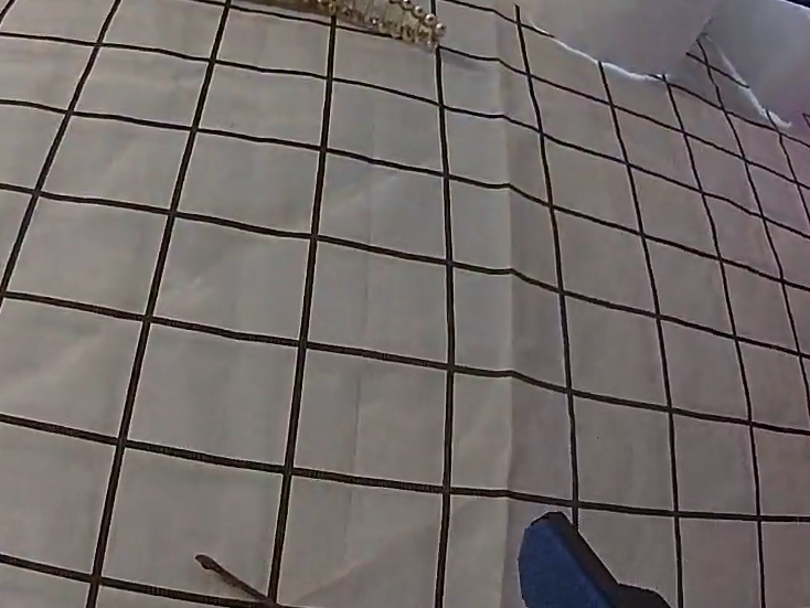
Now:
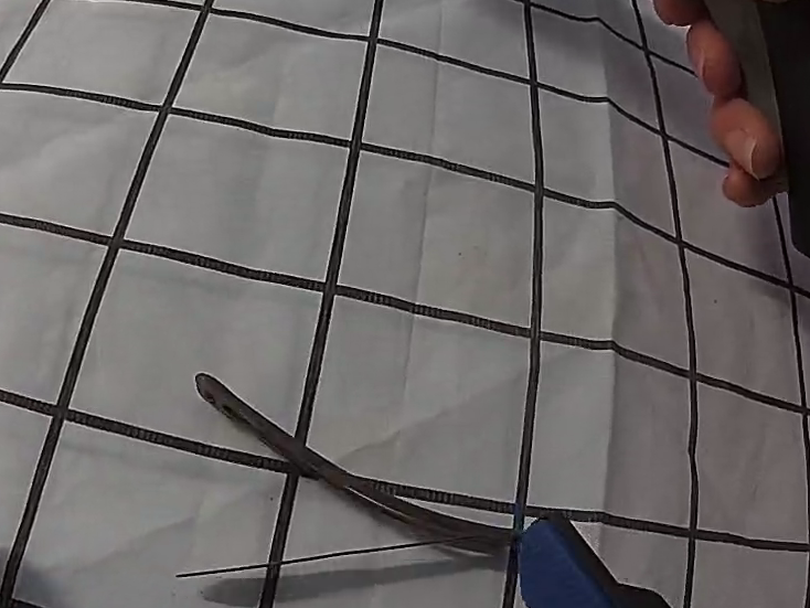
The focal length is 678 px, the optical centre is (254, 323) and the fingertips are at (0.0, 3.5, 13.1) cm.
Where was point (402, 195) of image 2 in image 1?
[340, 388]
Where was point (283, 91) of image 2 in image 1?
[241, 293]
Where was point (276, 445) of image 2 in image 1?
[256, 593]
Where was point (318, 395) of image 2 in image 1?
[284, 552]
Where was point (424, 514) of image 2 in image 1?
out of view
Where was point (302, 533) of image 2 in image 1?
out of view
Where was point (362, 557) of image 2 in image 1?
out of view
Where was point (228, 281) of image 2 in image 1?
[212, 470]
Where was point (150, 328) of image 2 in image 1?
[156, 510]
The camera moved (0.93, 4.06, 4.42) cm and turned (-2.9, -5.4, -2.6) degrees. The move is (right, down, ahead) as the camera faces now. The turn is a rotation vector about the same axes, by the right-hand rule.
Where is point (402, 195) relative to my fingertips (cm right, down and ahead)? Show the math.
Match in image 1: (340, 388)
Lens distortion: small
With the camera's turn undone = (340, 388) rotated by (2.9, 5.4, 2.6) degrees = (403, 360)
Disparity in y = 360 - 195 = 165 px
Pixels from centre = 360 - 323 = 37 px
Depth = (focal length * move down - pixels from centre * move ahead) / disparity = (678 * 4.06 - 37 * 4.42) / 165 = (2752.68 - 163.54) / 165 = 2589.14 / 165 = 15.7 cm
Right of the camera = (x - centre x) * depth / focal length = (402 - 254) * 15.7 / 678 = 3.4 cm
Down from the camera = (y - centre y) * depth / focal length = (195 - 323) * 15.7 / 678 = -3.0 cm
From the fingertips = (right, down, depth) - fingertips = (3.4, -3.0, 15.7) - (0.0, 3.5, 13.1) = (3.4, -6.5, 2.6) cm
Would closing now pinch that exact spot? no
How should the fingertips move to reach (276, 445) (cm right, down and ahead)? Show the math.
Match in image 1: (256, 593)
Lens distortion: too large to triangulate
Estimated depth: about 13.2 cm
Right of the camera = (x - centre x) * depth / focal length = (276 - 254) * 13.2 / 678 = 0.4 cm
Down from the camera = (y - centre y) * depth / focal length = (445 - 323) * 13.2 / 678 = 2.4 cm
From the fingertips = (right, down, depth) - fingertips = (0.4, 2.4, 13.2) - (0.0, 3.5, 13.1) = (0.4, -1.1, 0.1) cm
Would closing now pinch that exact spot? yes
